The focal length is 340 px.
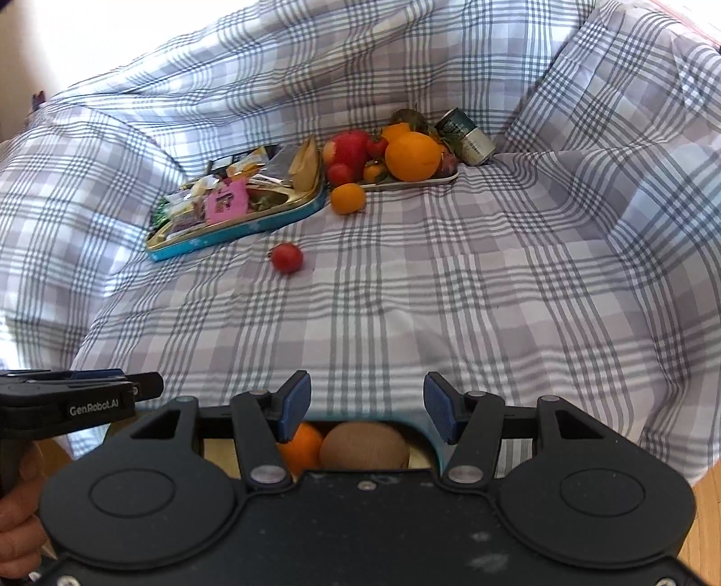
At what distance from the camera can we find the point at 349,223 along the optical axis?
0.412m

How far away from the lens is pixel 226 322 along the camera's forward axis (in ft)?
1.082

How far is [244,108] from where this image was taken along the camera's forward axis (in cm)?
46.0

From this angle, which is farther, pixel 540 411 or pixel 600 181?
pixel 600 181

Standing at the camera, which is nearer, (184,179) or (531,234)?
(531,234)

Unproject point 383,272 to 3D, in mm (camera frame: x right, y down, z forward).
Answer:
(14, -25, 335)

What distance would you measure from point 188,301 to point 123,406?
0.833 ft

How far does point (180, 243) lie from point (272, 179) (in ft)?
0.540

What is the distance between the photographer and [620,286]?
0.256 m

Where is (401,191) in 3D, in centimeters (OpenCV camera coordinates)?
(4.3, -14.2, 43.3)

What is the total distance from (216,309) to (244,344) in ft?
0.239

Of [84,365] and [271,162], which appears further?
[271,162]

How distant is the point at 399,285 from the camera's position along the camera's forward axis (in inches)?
12.56

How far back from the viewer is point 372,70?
1.478 ft

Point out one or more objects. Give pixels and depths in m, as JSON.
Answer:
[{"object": "small orange", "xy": [349, 199], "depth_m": 0.406}, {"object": "blue-rimmed tin", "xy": [234, 234], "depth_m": 0.430}, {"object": "white plate", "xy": [418, 182], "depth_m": 0.427}, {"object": "brown fruit", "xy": [365, 446], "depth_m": 0.196}, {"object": "small red tomato", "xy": [287, 257], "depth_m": 0.350}, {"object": "drink can", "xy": [467, 135], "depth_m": 0.461}]

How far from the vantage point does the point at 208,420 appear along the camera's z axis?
0.081 meters

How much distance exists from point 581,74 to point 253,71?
1.596 ft

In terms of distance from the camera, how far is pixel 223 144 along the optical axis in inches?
21.50
